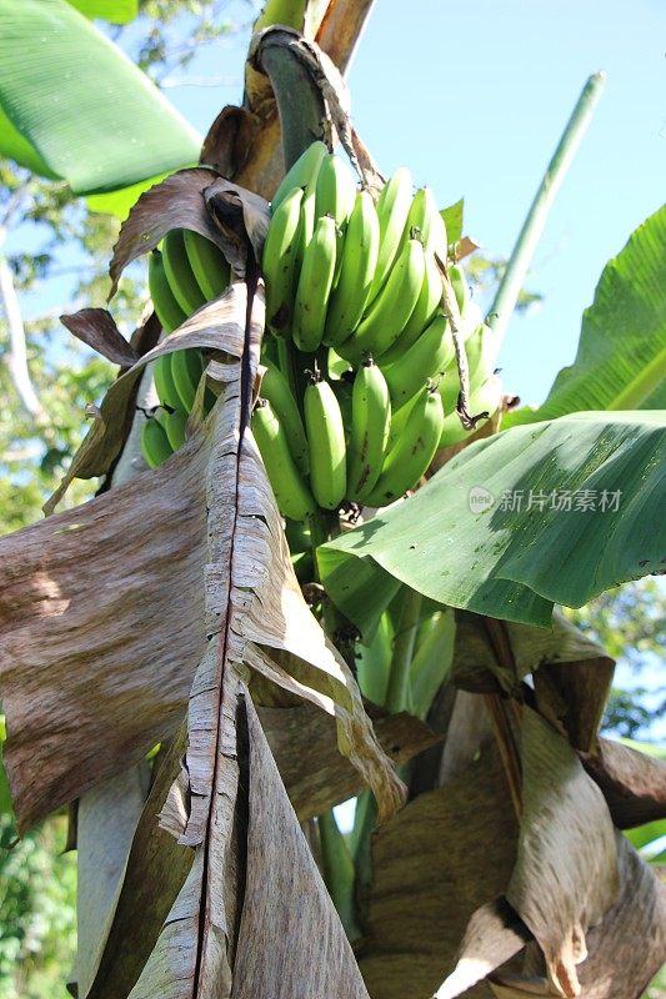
How big is the green banana @ x=354, y=271 along its longest side?
Answer: about 0.5 ft
Which one is farther, camera-wise: the green stem @ x=542, y=207 or the bunch of green bananas @ x=357, y=337?
Answer: the green stem
What's the depth to the green banana @ x=354, y=271?
Answer: about 5.6 ft
